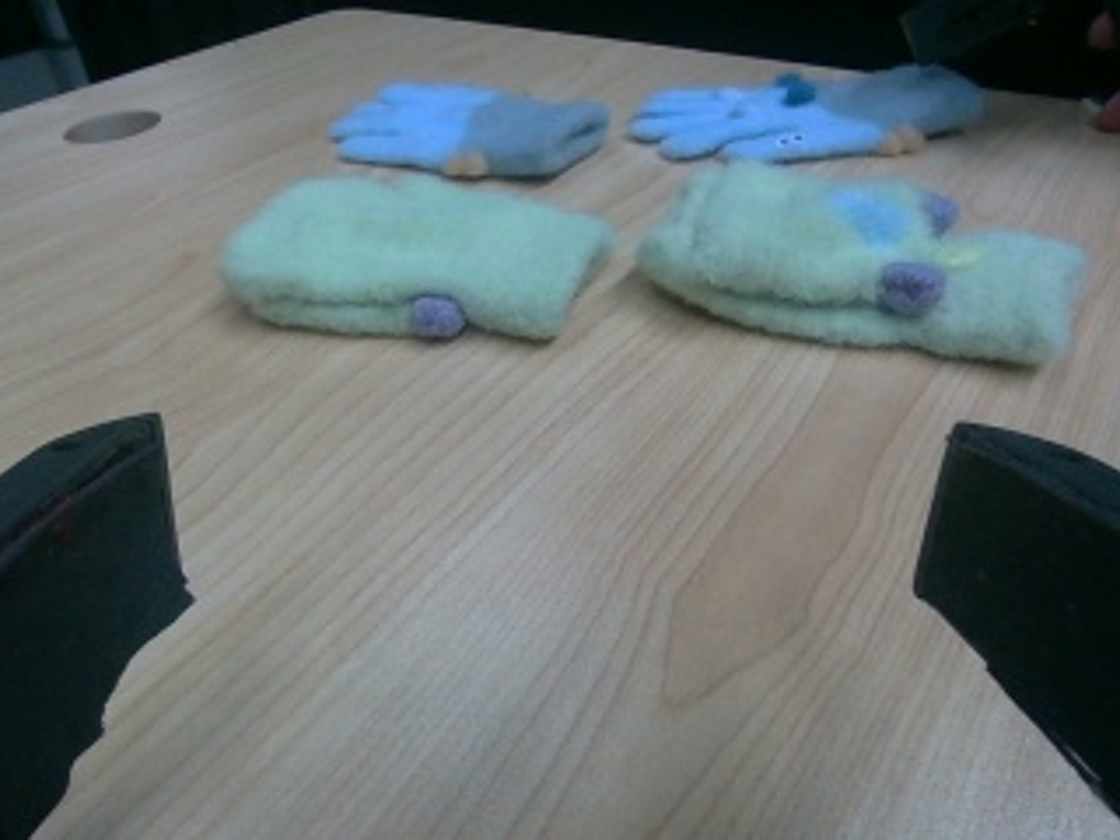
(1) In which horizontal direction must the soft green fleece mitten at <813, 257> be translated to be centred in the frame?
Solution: left
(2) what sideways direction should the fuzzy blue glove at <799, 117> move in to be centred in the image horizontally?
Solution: left
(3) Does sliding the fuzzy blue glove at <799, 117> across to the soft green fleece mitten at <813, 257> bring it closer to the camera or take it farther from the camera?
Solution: closer
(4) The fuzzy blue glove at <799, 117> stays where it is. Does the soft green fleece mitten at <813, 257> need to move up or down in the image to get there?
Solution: up
